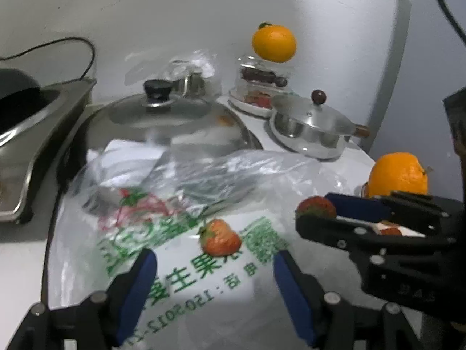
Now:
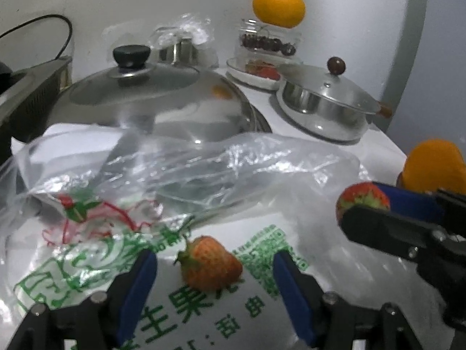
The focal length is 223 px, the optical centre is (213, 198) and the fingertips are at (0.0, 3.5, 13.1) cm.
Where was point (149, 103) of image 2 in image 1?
[172, 128]
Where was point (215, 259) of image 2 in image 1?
[223, 237]
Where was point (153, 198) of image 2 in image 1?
[181, 193]
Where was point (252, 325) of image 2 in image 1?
[249, 281]
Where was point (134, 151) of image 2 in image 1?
[170, 161]
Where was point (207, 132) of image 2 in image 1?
[215, 151]
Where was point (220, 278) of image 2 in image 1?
[226, 249]
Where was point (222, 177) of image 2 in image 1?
[225, 179]
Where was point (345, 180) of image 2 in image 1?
[321, 189]
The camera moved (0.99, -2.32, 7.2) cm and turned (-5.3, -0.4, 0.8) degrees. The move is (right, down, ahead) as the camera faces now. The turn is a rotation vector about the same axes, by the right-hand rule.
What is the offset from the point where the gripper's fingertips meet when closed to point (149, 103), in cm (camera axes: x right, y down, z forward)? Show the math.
In image 1: (172, 128)
Lens distortion: too large to triangulate
Estimated depth ≈ 18.4 cm
Right of the camera ≈ -5.8 cm
Down from the camera ≈ -8.6 cm
From the fingertips = (right, down, depth) - fingertips = (-5.8, -8.6, 18.4) - (0.0, 3.5, 13.1) = (-5.8, -12.1, 5.3) cm
Between the fingers? no
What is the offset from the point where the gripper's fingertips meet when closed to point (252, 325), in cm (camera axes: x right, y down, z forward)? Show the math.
In image 1: (249, 281)
Lens distortion: too large to triangulate
Estimated depth ≈ 12.2 cm
Right of the camera ≈ 2.4 cm
Down from the camera ≈ 7.9 cm
From the fingertips = (right, down, depth) - fingertips = (2.4, 7.9, 12.2) - (0.0, 3.5, 13.1) = (2.4, 4.4, -0.9) cm
Between the fingers? no
